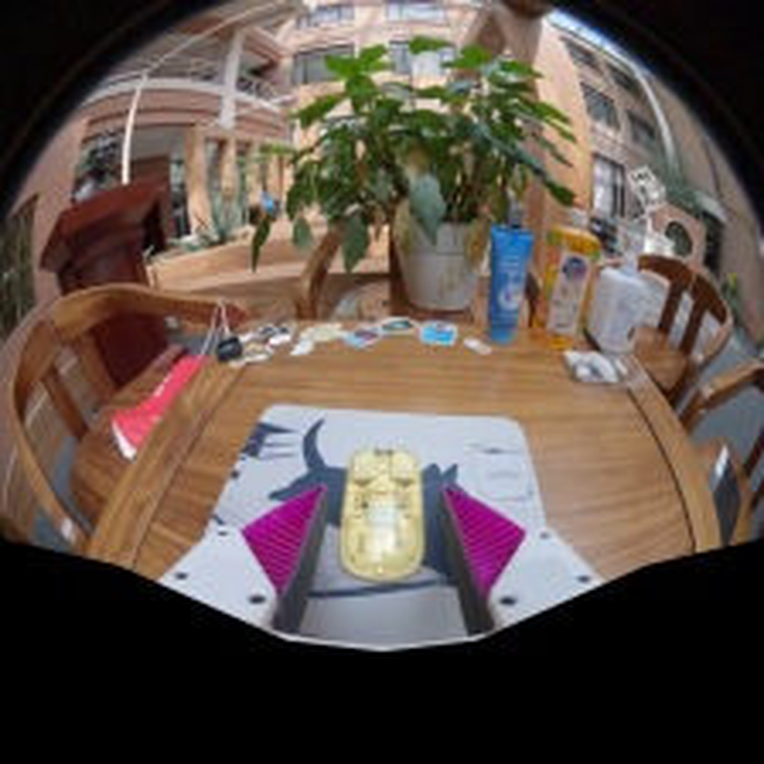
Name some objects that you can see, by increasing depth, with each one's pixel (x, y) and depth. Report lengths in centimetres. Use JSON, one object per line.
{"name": "orange liquid bottle", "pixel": [571, 247], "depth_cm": 29.5}
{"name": "white plastic bottle", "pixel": [619, 301], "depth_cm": 32.1}
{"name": "blue tube", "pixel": [509, 247], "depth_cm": 32.7}
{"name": "black binder clip", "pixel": [226, 349], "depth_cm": 37.9}
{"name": "red paper bag", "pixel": [131, 428], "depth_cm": 41.7}
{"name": "sticker", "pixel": [363, 335], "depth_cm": 42.5}
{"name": "sticker", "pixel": [434, 332], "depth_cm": 42.6}
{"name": "sticker", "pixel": [322, 332], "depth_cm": 44.1}
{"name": "sticker", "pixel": [393, 325], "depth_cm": 45.2}
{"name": "wooden chair", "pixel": [380, 298], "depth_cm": 95.2}

